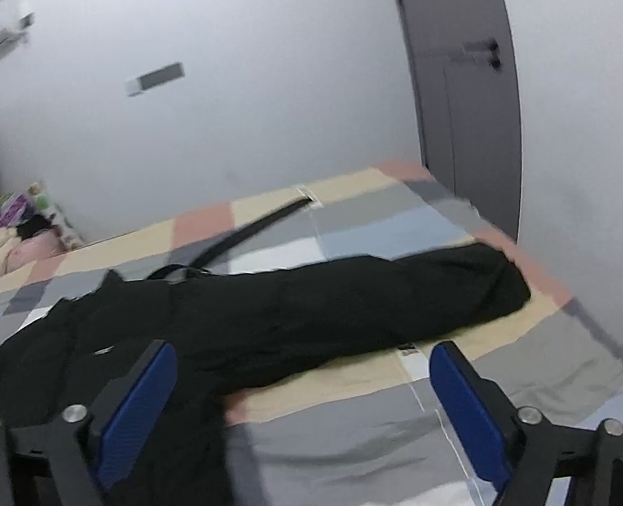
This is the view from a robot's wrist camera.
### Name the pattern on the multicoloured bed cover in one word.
Checked

### For this image, is the camera closer to the black strap at (250, 231) or not, when compared with the point at (37, 395)? Answer yes or no.
No.

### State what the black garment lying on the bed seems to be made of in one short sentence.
The black garment seems to be made of fabric.

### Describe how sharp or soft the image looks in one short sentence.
The image looks somewhat soft, with little fine detail in the background.

### Does the point at (366, 159) appear deeper in the image than the point at (333, 19)? Answer yes or no.
Yes.

### Give me the range from the camera to the point at (312, 107).
1.76 metres.

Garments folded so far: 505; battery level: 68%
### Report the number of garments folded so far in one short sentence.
So far, 505 garments have been folded.

